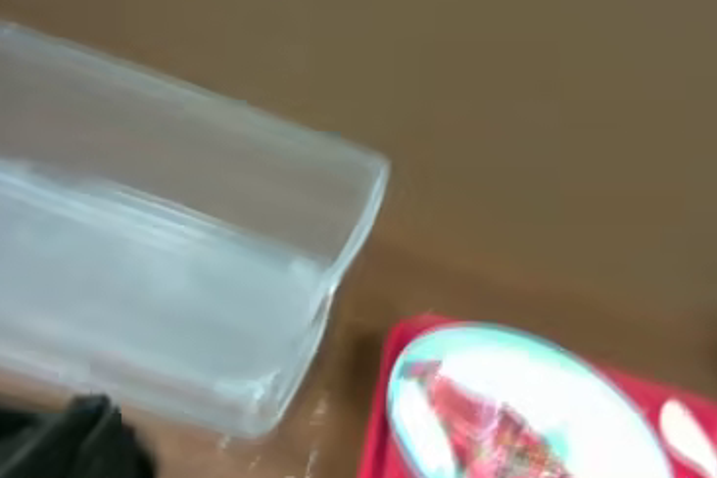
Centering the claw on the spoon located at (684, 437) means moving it 7.0 inches right and 11.0 inches down.
